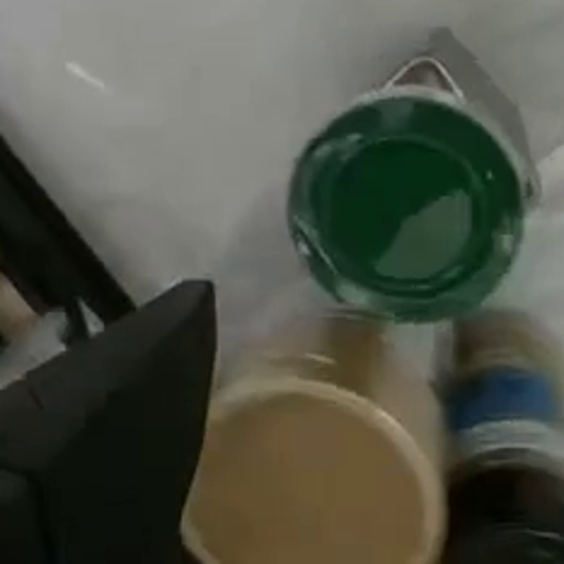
Looking at the picture, what's the actual width of the green jar at <410, 206>? Reply in plain English.
For the green jar at <410, 206>, the width is 4.6 centimetres.
which of the dark-lidded jar at <524, 461> and the tan jar at <315, 487> does the camera see from farther away
Reply in plain English.
Between the tan jar at <315, 487> and the dark-lidded jar at <524, 461>, the one that lies farther from the camera is the dark-lidded jar.
what is distance of the green jar at <410, 206> to the camera
Reply in plain English.
The estimated depth of the green jar at <410, 206> from the camera is 14.8 centimetres.
Any idea how far the green jar at <410, 206> is from the tan jar at <315, 487>? Reply in plain English.
The distance from the green jar at <410, 206> to the tan jar at <315, 487> is 6.4 centimetres.
